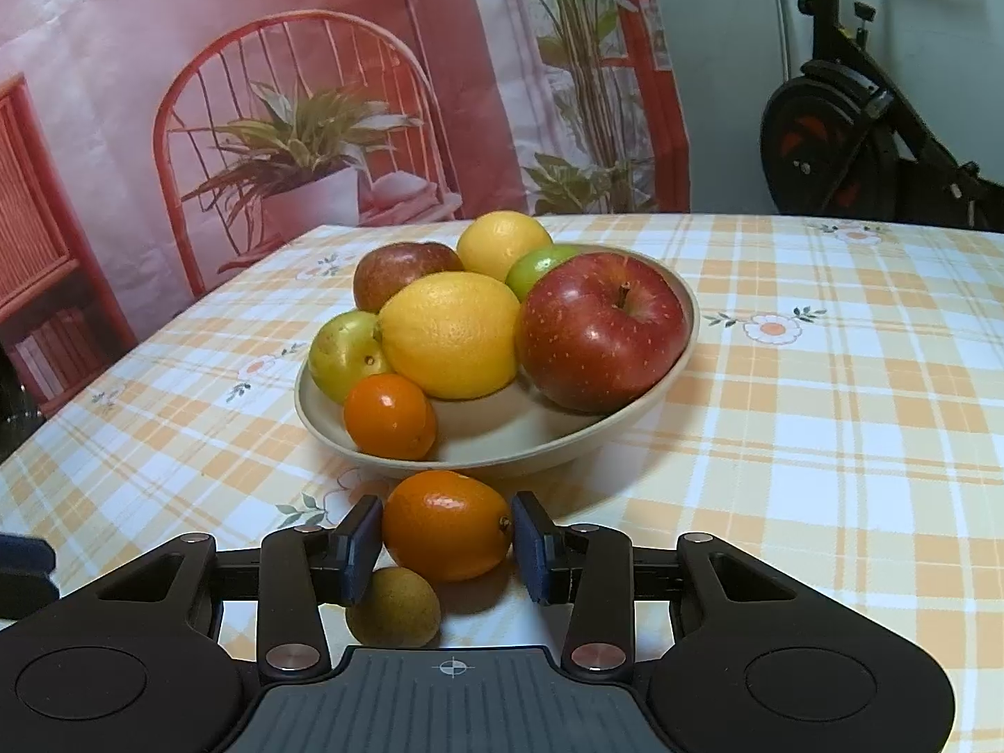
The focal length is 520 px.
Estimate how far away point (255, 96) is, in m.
0.589
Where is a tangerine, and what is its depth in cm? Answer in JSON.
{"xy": [445, 526], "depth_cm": 13.3}
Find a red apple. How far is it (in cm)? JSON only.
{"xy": [600, 325], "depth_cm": 17.2}
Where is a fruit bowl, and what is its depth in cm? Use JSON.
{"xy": [511, 432], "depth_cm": 21.3}
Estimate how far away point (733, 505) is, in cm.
15.3
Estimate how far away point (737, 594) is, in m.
0.073
